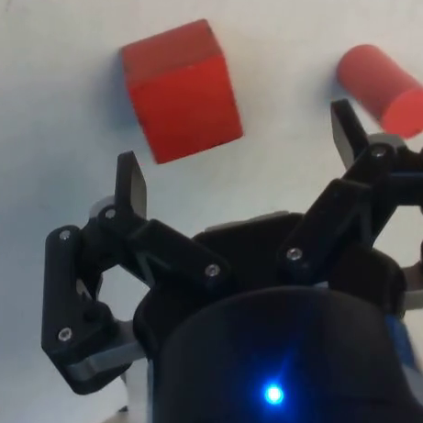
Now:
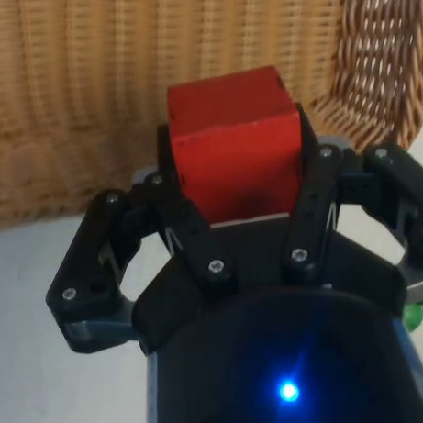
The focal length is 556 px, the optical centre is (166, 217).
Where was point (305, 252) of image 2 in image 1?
moved
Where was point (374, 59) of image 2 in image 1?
out of view
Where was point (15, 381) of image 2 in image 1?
[14, 162]
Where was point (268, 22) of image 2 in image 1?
out of view
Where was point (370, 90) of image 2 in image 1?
out of view
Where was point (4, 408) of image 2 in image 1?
[2, 198]
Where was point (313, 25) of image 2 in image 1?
out of view
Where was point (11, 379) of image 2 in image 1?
[10, 159]
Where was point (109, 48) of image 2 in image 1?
out of view
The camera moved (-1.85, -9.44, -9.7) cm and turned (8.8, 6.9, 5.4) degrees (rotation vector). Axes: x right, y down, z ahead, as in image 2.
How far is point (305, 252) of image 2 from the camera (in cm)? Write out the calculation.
In image 1: it moved, so can't triangulate
Depth ~ 13.6 cm
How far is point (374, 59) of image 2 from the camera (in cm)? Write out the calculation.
In image 1: out of view, so can't triangulate
Depth ~ 33.8 cm
